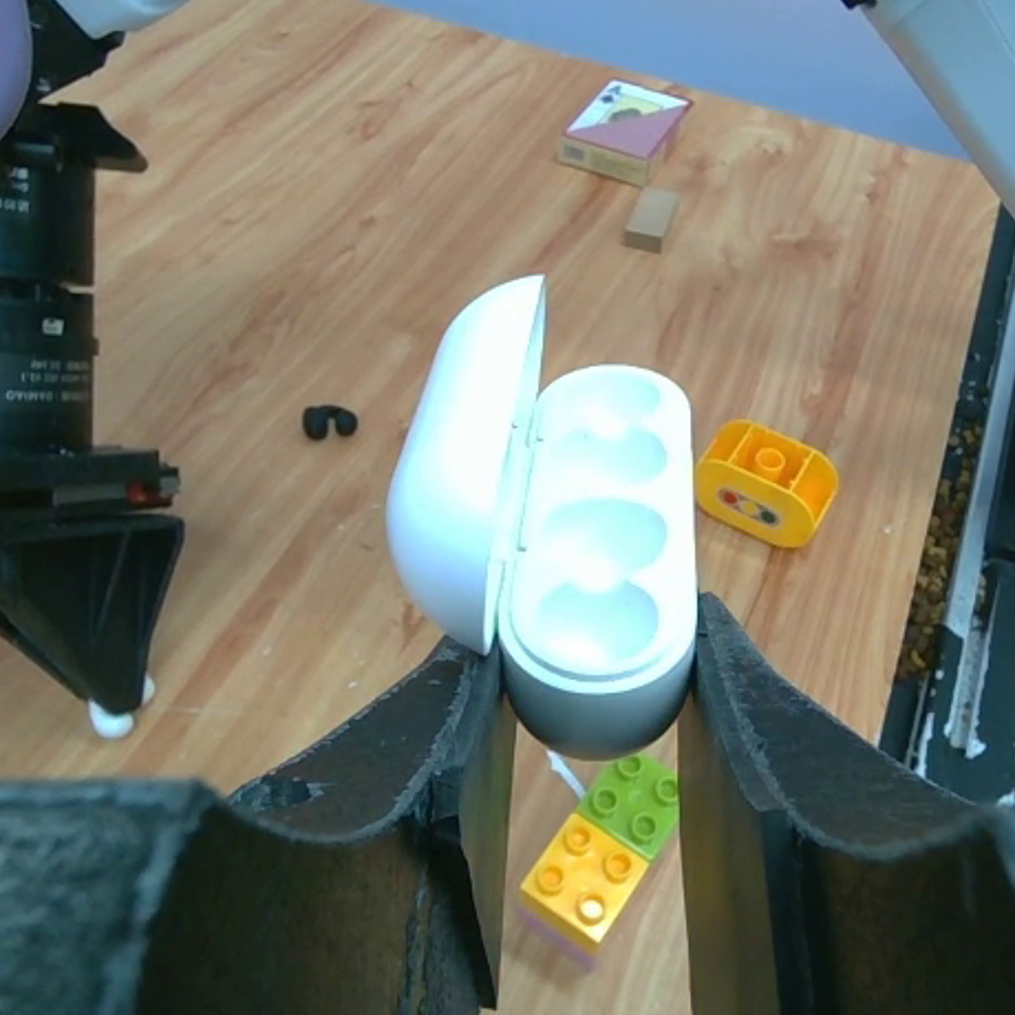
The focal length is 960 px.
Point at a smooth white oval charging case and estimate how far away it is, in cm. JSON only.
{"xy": [537, 506], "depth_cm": 12.0}
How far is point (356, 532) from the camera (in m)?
0.442
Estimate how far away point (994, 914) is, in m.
0.039
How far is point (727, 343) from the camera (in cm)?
54.5
